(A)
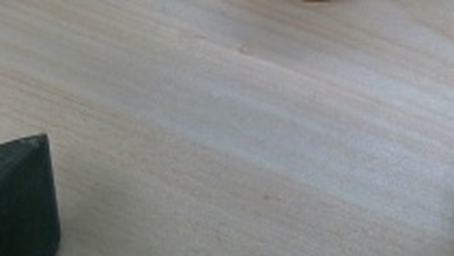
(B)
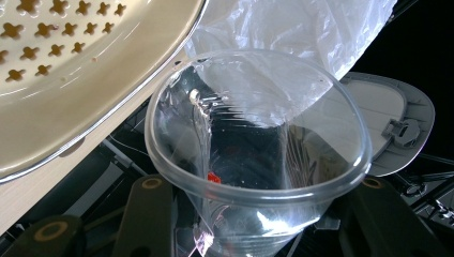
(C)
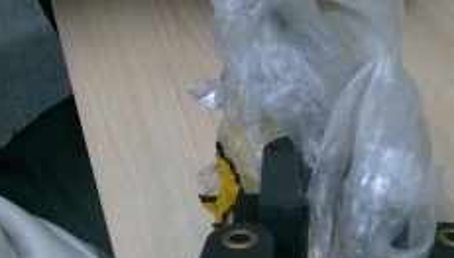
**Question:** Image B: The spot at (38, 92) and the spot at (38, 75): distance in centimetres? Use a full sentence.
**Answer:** The Euclidean distance from the spot at (38, 92) to the spot at (38, 75) measures 1.8 centimetres.

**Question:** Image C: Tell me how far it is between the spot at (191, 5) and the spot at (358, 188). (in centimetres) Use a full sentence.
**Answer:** The estimated distance from the spot at (358, 188) to the spot at (191, 5) is 21.8 centimetres.

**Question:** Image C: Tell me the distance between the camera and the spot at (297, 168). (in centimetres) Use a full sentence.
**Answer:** Relative to the camera, the spot at (297, 168) sits at a depth of 8.6 centimetres.

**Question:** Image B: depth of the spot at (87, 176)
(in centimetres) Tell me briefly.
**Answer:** The camera depth at the spot at (87, 176) is 99.9 centimetres.

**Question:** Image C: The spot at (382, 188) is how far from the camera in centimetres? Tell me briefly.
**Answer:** The spot at (382, 188) sits 6.9 centimetres from the camera.

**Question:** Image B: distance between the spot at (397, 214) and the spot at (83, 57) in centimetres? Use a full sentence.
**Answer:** The straight-line distance between the spot at (397, 214) and the spot at (83, 57) is 27.0 centimetres.

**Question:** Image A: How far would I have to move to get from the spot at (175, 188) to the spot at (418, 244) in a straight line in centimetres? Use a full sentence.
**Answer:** The distance of the spot at (175, 188) from the spot at (418, 244) is about 5.2 centimetres.

